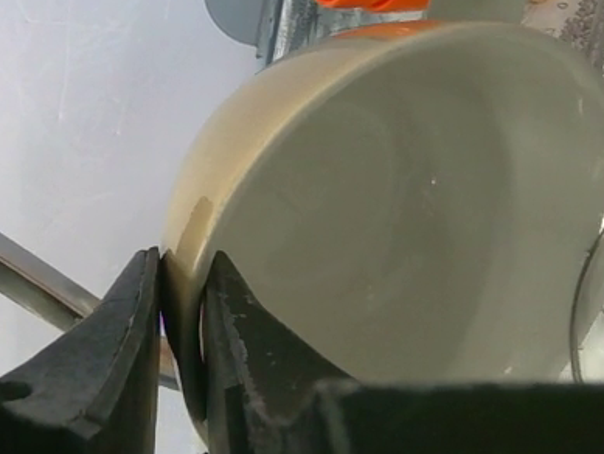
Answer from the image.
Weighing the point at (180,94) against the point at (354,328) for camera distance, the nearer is the point at (354,328).
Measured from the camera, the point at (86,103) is 0.686 metres away.
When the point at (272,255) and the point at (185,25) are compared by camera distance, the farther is the point at (185,25).
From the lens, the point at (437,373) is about 0.190 metres away.
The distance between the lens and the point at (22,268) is 0.194 metres.
